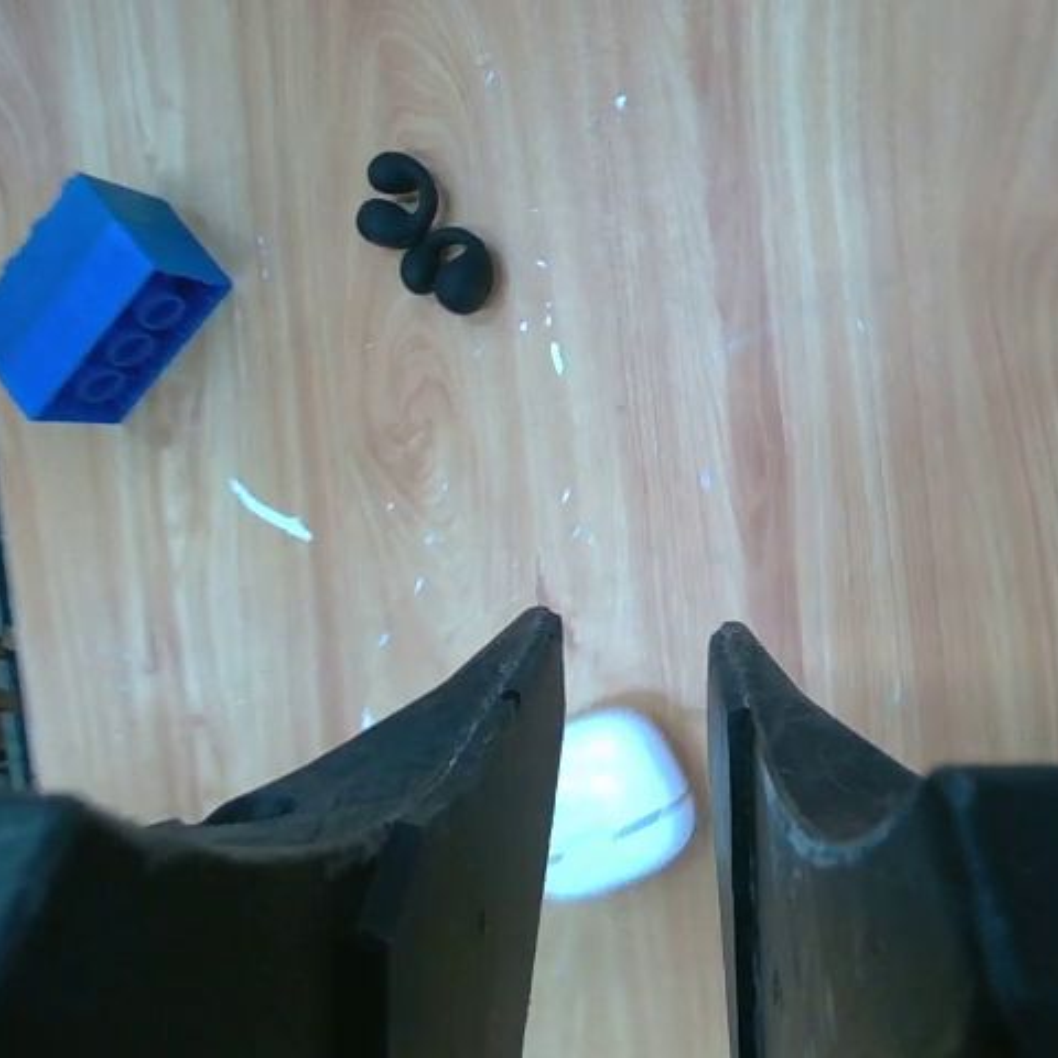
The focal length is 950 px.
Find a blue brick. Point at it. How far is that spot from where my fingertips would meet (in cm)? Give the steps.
Where the fingertips would meet: at (631, 638), depth ≈ 14.9 cm
Blue brick: at (91, 309), depth ≈ 26.8 cm
Forward = object depth − fingertip depth = 26.8 − 14.9 = 11.9 cm
Right of the fingertips ≈ -15.9 cm
Down from the fingertips ≈ -7.9 cm
Total distance = √(forward² + right² + down²) = √(11.9² + (-15.9)² + (-7.9)²) = 21.4 cm
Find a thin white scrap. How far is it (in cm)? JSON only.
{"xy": [261, 508], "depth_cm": 29.5}
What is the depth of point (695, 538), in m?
0.26
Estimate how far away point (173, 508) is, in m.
0.30
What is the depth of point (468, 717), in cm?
10.3
